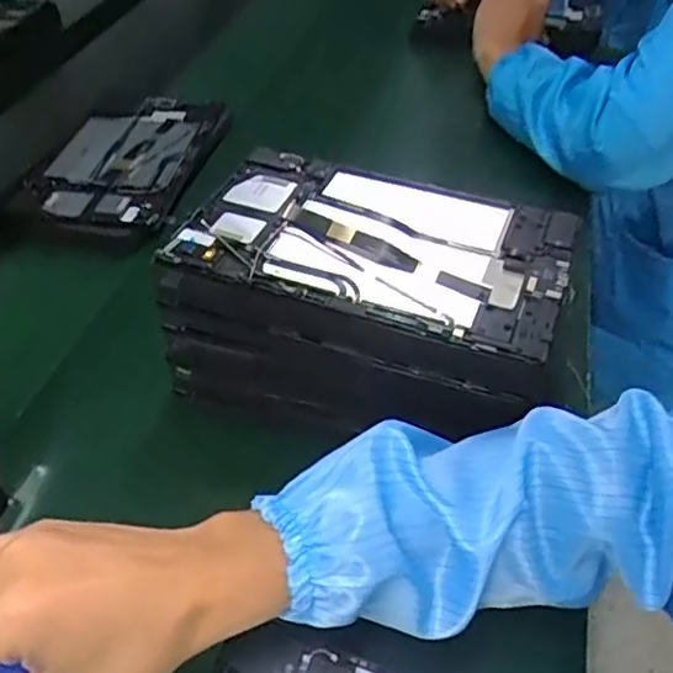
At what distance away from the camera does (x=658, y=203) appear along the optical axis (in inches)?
31.31

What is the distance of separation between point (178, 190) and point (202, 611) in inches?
18.40

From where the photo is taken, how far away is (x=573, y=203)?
705 millimetres

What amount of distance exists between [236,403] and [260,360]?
5.1 cm

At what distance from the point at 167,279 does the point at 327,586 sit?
0.214 metres

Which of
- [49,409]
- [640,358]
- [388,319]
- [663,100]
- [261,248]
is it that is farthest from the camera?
[640,358]

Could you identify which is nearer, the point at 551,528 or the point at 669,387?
the point at 551,528

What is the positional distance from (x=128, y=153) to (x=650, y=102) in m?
0.511

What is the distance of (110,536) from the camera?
0.313 m

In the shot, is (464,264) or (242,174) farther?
(242,174)

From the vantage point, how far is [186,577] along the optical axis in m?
0.306

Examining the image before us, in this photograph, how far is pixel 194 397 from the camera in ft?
1.626

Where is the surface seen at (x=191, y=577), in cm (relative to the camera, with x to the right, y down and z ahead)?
(-6.2, 10.4, 30.6)

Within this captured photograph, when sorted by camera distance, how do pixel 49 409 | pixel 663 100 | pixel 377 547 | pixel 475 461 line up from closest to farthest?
pixel 377 547 < pixel 475 461 < pixel 49 409 < pixel 663 100

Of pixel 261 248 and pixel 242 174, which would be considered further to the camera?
pixel 242 174

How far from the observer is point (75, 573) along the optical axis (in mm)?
280

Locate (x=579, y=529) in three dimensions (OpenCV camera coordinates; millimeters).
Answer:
(115, 91, 335)

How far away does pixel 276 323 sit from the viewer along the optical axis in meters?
0.432

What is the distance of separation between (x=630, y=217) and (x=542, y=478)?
1.959ft

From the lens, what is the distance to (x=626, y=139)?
2.119 ft

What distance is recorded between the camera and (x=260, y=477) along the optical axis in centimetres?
50.1

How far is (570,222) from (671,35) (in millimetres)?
289

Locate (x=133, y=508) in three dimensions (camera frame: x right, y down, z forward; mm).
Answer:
(-142, 120, 496)
